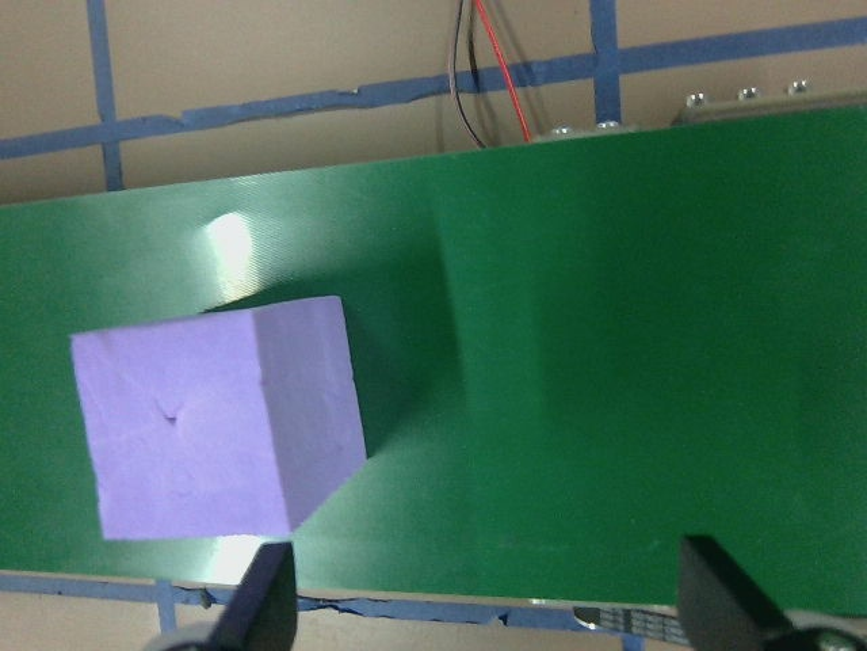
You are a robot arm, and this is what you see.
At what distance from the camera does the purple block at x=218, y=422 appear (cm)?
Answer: 16.3 cm
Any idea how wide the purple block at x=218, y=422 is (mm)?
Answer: 81 mm
